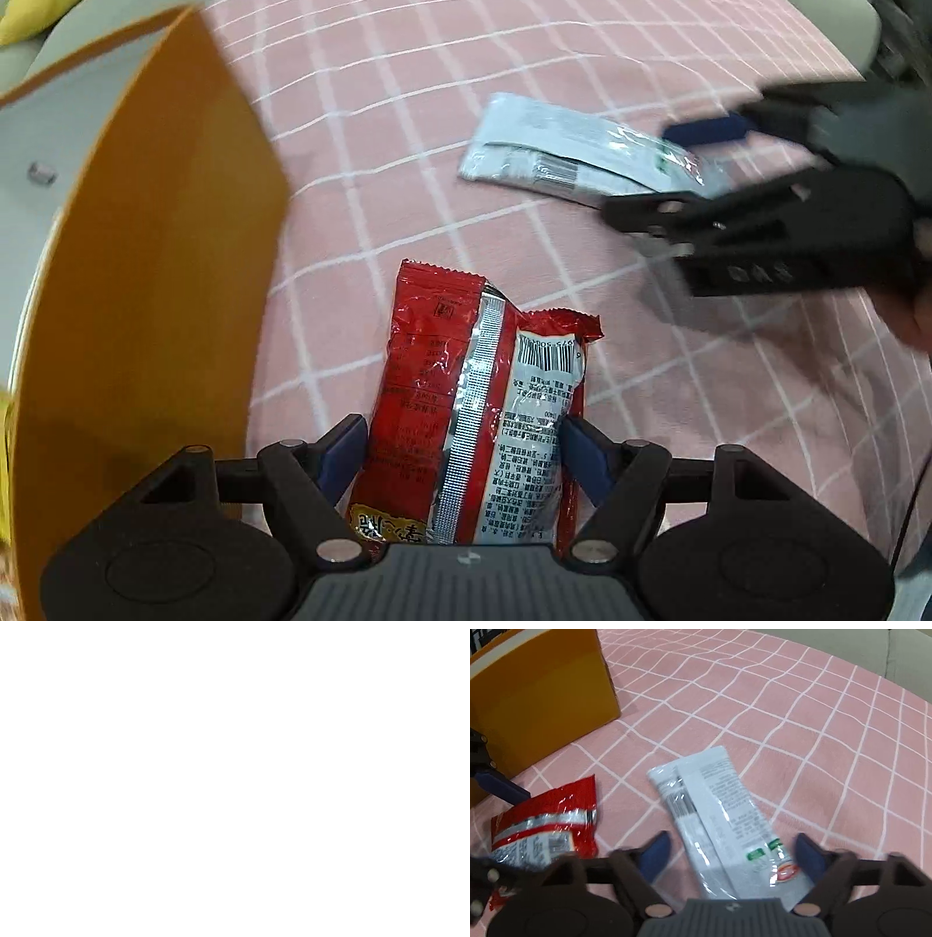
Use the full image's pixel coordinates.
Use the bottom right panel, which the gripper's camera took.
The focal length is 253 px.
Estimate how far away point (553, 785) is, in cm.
18.0
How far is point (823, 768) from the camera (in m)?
0.195
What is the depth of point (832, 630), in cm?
41.5
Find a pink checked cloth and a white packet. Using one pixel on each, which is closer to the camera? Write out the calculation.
Pink checked cloth: at (805, 693), depth ~ 26.0 cm
White packet: at (717, 814), depth ~ 15.9 cm
Compare the depths: 15.9 < 26.0
Answer: white packet
